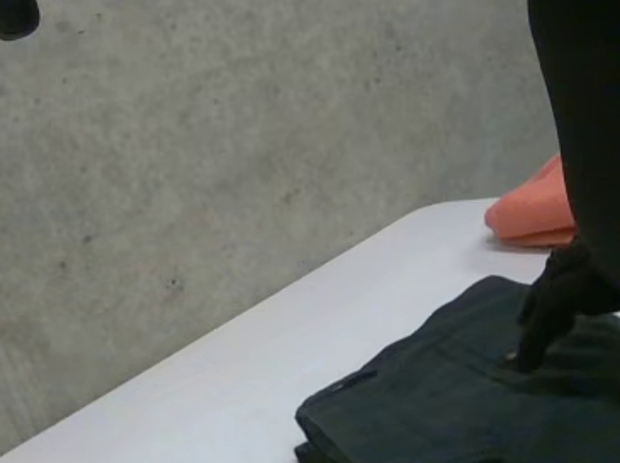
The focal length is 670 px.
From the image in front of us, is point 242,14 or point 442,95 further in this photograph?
point 442,95

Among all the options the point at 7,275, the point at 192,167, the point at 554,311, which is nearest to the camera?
the point at 554,311

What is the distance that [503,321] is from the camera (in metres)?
0.452

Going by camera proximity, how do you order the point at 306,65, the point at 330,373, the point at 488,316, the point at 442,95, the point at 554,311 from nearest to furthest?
1. the point at 554,311
2. the point at 488,316
3. the point at 330,373
4. the point at 306,65
5. the point at 442,95

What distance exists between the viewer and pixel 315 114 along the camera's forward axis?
94.1cm

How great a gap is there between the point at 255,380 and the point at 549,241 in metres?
0.315

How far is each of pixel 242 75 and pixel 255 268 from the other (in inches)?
10.08

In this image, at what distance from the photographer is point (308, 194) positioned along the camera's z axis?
93.0 cm

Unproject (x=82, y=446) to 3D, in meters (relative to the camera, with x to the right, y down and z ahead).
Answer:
(-0.213, 0.201, 0.623)

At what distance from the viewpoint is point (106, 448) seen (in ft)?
1.975

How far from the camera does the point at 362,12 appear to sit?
39.46 inches

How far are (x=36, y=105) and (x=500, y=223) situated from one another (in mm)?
513

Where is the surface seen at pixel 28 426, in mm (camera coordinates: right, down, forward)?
(-297, 206, 698)

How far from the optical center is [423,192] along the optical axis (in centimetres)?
107.0

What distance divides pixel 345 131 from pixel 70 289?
45.4 centimetres

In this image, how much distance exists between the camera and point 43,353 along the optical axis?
709 millimetres

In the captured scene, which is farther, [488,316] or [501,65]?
[501,65]

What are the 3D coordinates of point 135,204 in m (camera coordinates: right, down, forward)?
(-0.206, -0.032, 0.776)

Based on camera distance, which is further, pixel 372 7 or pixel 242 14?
pixel 372 7

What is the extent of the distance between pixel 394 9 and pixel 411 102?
150 millimetres

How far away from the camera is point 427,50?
108.6 centimetres

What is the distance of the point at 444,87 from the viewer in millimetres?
1106

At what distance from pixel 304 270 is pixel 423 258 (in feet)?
0.618
